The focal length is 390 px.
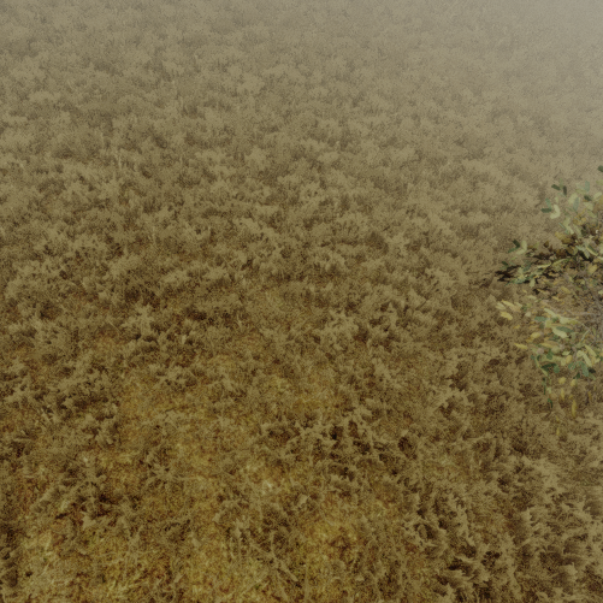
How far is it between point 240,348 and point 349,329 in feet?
6.12

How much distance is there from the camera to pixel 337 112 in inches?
422

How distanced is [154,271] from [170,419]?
267 centimetres

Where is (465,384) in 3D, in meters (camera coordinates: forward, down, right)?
(6.42, 1.38, 2.69)

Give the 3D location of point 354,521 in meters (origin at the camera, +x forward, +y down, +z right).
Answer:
(5.10, 2.95, 0.70)

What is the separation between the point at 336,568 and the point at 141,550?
2.41 meters

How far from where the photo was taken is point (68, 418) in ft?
17.4

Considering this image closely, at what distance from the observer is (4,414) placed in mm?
5160

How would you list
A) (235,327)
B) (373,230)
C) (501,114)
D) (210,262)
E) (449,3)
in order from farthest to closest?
(449,3) → (501,114) → (373,230) → (210,262) → (235,327)

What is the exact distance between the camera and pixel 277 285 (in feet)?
24.1

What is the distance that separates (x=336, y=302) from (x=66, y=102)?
8.33 meters

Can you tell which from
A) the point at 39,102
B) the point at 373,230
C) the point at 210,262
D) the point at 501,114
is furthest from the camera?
the point at 501,114

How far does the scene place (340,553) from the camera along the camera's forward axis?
485 centimetres

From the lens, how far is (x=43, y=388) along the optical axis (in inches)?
217

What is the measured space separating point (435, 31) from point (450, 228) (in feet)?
40.2

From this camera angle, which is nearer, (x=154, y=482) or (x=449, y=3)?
(x=154, y=482)

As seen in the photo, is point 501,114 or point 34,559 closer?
point 34,559

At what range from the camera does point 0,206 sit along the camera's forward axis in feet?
22.7

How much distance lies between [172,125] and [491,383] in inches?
338

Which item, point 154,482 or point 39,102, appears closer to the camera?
point 154,482

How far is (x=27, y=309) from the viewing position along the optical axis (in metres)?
5.91

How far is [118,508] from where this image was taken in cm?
431

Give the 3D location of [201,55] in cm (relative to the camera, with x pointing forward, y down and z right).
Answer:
(1196, -753, -309)
